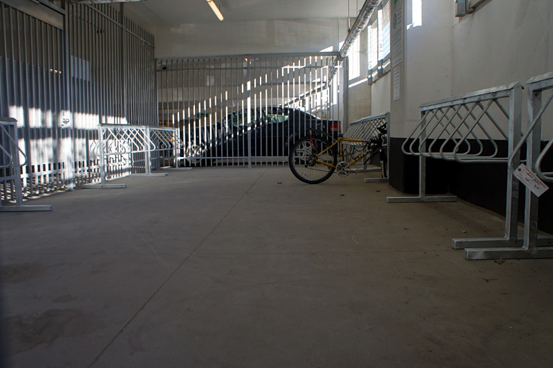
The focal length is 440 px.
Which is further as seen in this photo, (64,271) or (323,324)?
(64,271)

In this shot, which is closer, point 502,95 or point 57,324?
point 57,324

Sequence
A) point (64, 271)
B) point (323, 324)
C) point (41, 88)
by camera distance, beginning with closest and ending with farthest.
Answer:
point (323, 324) → point (64, 271) → point (41, 88)

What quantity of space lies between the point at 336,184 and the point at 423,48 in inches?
92.3

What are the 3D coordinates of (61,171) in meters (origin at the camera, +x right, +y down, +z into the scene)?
(-3.18, -0.18, 6.51)

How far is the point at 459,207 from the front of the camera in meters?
4.43

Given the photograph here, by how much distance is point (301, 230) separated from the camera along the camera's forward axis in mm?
3582

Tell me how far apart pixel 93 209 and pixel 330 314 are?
3.61 metres

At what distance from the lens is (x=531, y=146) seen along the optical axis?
2568mm

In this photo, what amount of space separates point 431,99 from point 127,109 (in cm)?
635

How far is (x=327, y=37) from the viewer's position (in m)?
12.7

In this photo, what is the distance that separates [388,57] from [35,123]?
20.6 ft

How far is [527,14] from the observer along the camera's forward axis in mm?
3529

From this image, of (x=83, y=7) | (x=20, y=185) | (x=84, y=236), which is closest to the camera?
(x=84, y=236)

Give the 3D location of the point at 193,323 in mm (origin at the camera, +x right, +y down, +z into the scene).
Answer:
(-352, 589, 1865)

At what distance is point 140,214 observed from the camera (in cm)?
444

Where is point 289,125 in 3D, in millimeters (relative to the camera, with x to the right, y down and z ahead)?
(334, -1528, 11547)

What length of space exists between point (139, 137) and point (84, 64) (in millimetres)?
3101

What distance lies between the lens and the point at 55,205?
5.20m

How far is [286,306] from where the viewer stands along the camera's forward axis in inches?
79.9

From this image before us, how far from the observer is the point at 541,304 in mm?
1992

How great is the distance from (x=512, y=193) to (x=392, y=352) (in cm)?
167

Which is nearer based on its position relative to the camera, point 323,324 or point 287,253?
point 323,324
